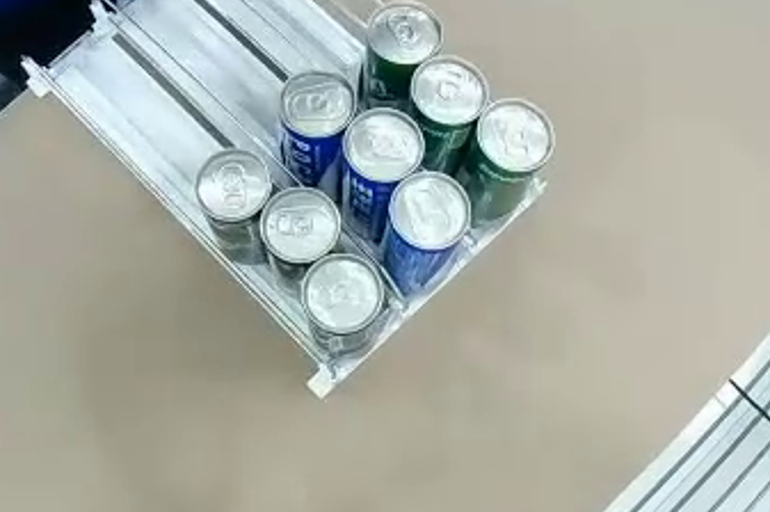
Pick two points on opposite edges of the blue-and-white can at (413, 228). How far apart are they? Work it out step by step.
Real size ≈ 4.6 cm
Edge pixels: (390, 215), (453, 251)
Apparent size = √((453 − 390)² + (251 − 215)²) = 73 px
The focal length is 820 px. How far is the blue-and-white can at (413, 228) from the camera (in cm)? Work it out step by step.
Distance from the camera = focal length × real size / apparent size = 820 × 4.6 / 73 = 51.7 cm
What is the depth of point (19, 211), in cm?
66.5
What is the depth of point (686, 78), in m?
0.651
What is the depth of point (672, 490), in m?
0.737
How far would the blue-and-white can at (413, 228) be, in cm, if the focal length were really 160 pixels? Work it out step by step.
Distance from the camera = focal length × real size / apparent size = 160 × 4.6 / 73 = 10.1 cm
